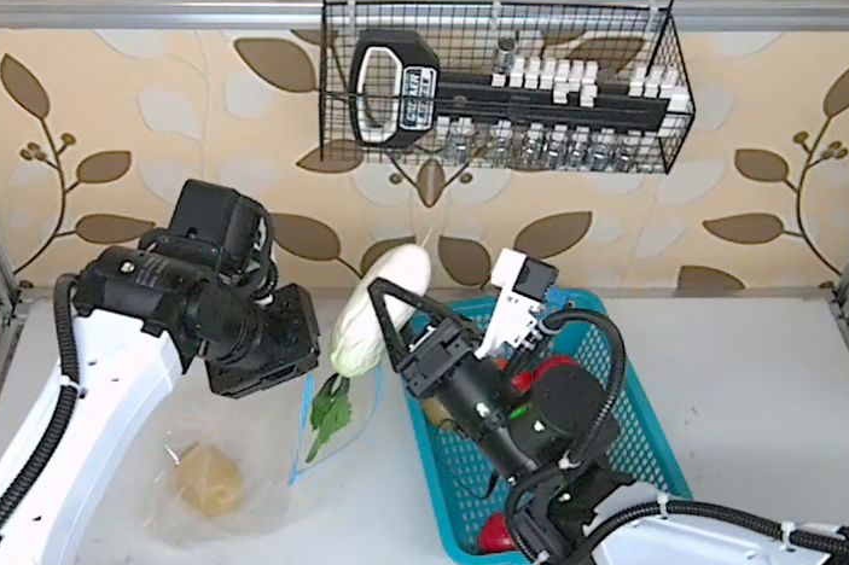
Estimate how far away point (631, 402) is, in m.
0.993
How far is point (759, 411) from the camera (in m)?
1.103
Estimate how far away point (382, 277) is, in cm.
73.6
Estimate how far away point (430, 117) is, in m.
0.873
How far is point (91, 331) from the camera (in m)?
0.543
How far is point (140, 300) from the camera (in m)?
0.555
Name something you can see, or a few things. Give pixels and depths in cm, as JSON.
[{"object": "black handled tool", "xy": [399, 95], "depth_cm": 85.3}]
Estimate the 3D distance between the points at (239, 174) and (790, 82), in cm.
64.9
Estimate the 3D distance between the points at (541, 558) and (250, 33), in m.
0.650
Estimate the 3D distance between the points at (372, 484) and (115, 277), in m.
0.527
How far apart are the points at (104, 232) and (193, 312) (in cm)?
68.3
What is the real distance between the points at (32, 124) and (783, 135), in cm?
89.8
